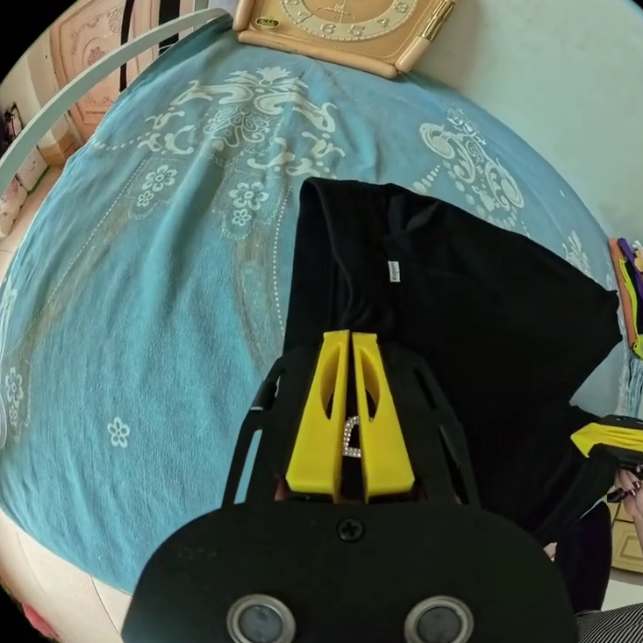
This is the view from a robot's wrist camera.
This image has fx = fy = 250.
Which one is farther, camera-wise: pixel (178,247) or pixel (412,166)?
pixel (412,166)
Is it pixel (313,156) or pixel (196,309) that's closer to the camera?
pixel (196,309)
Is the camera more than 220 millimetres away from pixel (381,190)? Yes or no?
yes
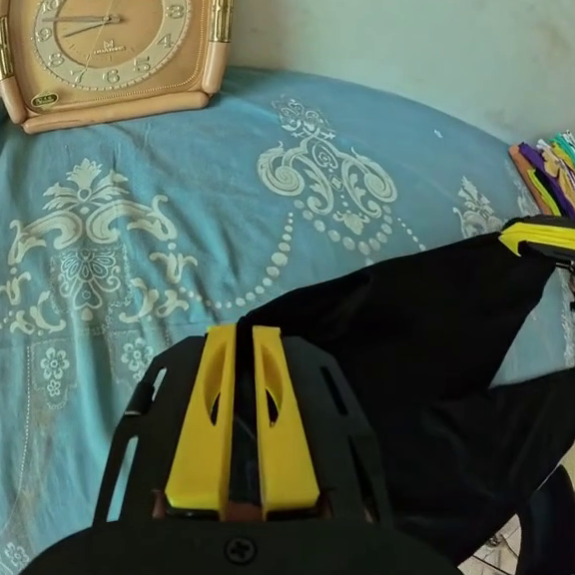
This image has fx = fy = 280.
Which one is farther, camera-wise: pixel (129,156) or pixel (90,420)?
pixel (129,156)
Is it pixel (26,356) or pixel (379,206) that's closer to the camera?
pixel (26,356)
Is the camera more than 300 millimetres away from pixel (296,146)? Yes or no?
yes
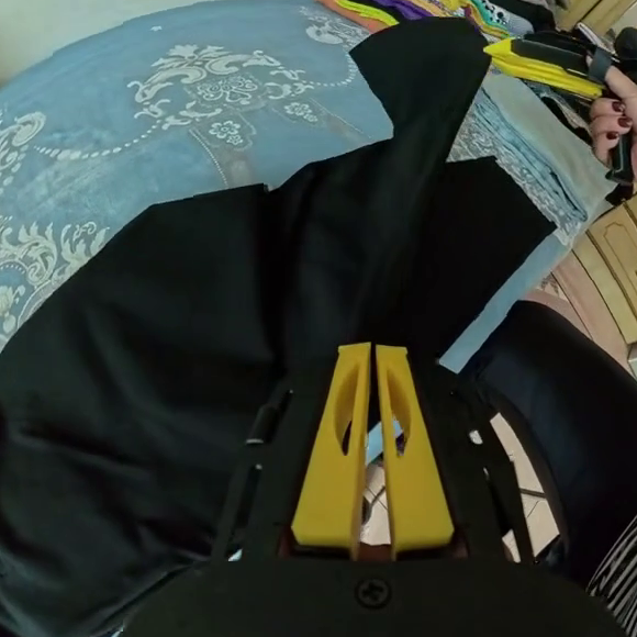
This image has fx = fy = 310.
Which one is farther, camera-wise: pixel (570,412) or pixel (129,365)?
pixel (570,412)
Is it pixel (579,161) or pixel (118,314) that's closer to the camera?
pixel (118,314)
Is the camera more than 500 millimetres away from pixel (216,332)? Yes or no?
no
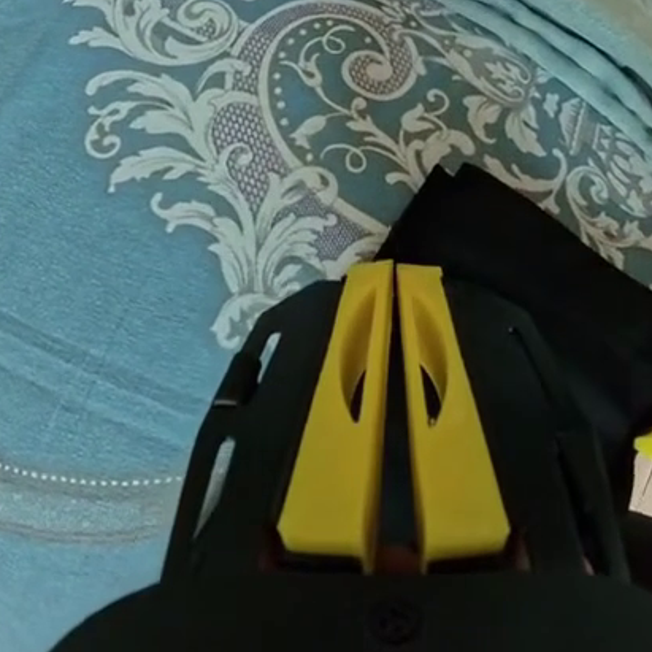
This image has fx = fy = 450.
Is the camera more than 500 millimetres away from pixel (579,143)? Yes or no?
no
